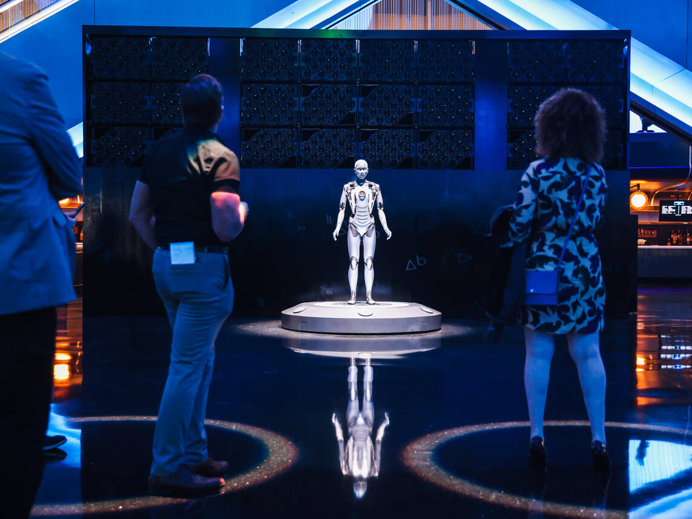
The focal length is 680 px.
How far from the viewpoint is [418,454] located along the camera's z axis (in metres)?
3.07

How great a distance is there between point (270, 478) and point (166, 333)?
4.88m

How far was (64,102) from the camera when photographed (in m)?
12.1

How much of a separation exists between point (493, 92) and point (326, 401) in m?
6.15

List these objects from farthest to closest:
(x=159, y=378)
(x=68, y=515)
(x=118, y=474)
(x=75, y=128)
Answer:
(x=75, y=128) → (x=159, y=378) → (x=118, y=474) → (x=68, y=515)

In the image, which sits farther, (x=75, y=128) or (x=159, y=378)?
(x=75, y=128)

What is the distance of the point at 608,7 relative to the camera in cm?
1197

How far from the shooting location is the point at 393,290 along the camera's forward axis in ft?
29.9

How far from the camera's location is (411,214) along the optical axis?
9.07 m

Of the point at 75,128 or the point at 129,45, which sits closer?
the point at 129,45

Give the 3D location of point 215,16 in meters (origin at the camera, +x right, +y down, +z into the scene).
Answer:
(-2.31, -4.30, 12.11)

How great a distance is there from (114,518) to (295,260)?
6.82 metres

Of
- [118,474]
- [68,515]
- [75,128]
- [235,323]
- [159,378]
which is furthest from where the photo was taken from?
[75,128]

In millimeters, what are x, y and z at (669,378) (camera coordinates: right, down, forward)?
(2325, 858, 4929)

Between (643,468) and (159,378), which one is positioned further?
(159,378)

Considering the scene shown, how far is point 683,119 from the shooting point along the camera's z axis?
10.6 m

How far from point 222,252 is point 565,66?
7.79 metres

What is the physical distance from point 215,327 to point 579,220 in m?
1.52

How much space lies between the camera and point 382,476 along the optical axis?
2768 mm

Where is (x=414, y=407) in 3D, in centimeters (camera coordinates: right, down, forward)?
(40, 86, 396)

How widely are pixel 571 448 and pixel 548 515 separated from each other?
0.88 m

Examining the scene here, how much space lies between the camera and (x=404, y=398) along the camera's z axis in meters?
4.18

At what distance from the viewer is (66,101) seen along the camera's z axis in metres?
12.2
